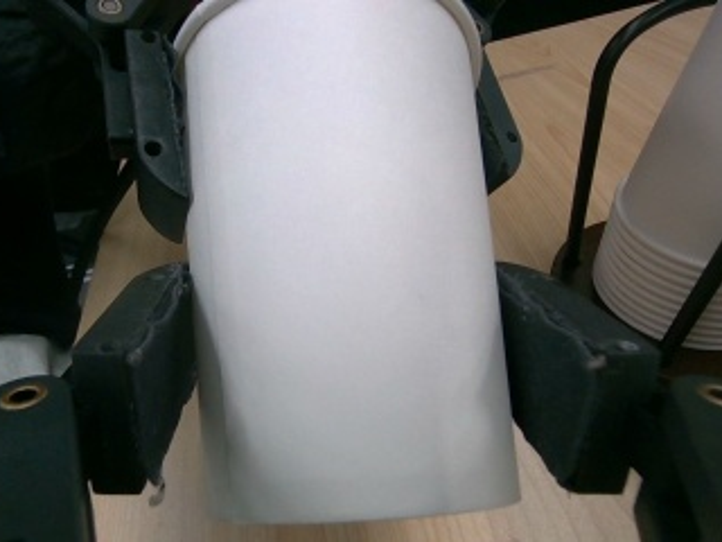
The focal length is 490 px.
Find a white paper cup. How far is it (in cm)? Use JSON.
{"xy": [357, 425], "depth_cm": 7.4}
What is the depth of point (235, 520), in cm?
7.9
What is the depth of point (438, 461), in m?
0.074
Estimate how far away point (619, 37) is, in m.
0.178
